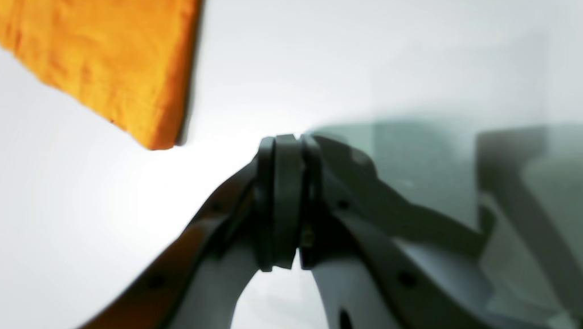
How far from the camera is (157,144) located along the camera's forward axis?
0.604 ft

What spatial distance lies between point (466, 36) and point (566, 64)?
28mm

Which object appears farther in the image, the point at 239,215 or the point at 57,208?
the point at 57,208

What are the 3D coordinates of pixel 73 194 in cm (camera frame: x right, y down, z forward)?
(-19.0, 2.6, 26.3)

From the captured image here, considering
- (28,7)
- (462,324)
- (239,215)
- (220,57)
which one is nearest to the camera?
(462,324)

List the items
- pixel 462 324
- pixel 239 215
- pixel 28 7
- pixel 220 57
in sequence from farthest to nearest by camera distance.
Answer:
pixel 28 7, pixel 220 57, pixel 239 215, pixel 462 324

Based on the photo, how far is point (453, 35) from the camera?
0.10 meters

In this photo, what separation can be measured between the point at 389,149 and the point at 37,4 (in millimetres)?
295

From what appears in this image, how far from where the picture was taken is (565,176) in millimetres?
92

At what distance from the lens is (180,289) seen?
0.195 feet

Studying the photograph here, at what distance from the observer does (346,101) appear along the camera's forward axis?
124mm

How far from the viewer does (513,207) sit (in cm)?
10.0

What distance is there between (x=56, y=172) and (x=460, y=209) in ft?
1.05

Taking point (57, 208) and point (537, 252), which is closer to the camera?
point (537, 252)

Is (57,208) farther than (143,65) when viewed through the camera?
Yes

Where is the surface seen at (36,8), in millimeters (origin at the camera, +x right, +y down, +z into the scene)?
(-204, -125, 244)

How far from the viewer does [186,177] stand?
18.1 cm

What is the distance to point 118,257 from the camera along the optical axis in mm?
235

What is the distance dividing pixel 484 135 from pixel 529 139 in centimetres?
1.2

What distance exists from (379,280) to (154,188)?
0.572ft

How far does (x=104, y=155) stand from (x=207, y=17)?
137 millimetres

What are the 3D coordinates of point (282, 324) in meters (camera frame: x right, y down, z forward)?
(-0.004, 0.081, 0.154)

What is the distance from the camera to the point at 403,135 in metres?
0.12
